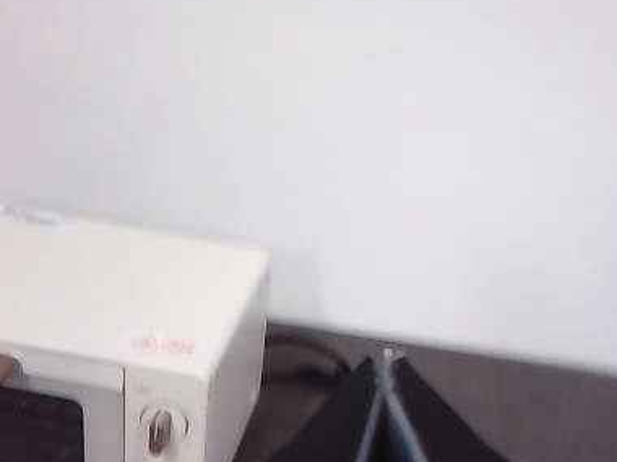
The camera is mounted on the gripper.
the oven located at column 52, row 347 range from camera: 57 cm.
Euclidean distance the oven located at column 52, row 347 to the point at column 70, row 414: 6 cm.
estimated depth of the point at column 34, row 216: 74 cm.
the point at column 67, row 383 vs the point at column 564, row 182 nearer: The point at column 67, row 383.
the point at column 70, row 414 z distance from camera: 59 cm.
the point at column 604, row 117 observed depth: 80 cm.
